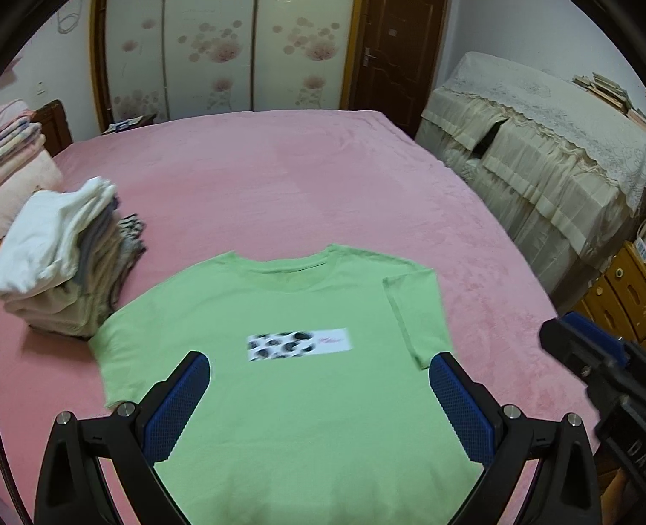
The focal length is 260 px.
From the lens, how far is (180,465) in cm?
20.1

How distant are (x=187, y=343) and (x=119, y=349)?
0.390 ft

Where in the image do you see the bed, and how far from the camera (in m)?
(296, 169), 0.703 m

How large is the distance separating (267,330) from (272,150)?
66.0 centimetres

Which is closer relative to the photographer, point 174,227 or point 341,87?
point 174,227

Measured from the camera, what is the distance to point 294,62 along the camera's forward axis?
1.518m

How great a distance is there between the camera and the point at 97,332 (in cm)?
28.9

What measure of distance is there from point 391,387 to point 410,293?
16.2 centimetres

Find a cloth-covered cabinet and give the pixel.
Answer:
(544, 161)

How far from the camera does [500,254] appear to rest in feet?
1.699

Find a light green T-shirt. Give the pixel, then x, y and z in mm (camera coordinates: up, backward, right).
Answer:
(300, 375), at (-141, -308, -28)

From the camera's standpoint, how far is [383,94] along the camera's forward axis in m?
2.276

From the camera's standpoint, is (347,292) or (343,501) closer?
(343,501)

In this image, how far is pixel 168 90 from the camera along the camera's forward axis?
145.0 cm

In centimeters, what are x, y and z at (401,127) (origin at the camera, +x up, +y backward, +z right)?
(150.7, -255.3, 87.3)

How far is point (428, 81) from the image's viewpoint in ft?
7.090

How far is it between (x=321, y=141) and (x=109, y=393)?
3.108 feet

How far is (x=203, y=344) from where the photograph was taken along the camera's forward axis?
1.045 ft

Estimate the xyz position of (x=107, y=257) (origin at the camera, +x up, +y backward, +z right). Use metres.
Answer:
(0.015, -0.333, -0.362)

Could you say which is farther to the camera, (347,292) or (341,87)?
(341,87)
